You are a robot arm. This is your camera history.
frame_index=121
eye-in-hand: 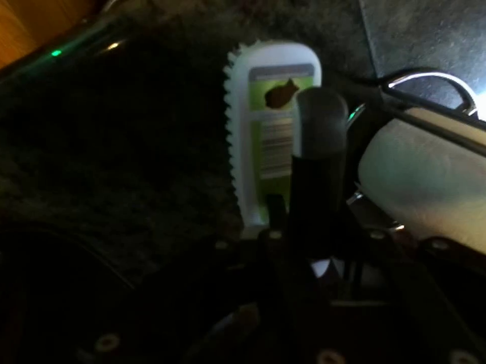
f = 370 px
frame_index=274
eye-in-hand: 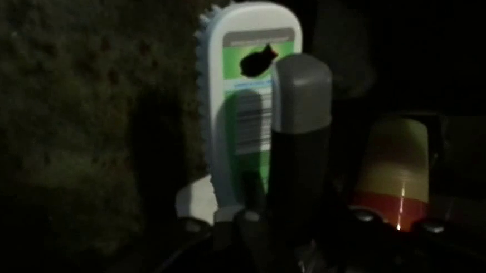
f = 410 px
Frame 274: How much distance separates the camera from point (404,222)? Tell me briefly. Estimated at 43.4 cm.
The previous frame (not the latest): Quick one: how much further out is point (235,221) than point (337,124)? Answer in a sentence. It's 13.7 cm farther away.
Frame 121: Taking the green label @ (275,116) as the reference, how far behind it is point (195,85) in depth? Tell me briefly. Roughly 4.9 cm farther from the camera.
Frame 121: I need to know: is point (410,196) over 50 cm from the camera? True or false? false
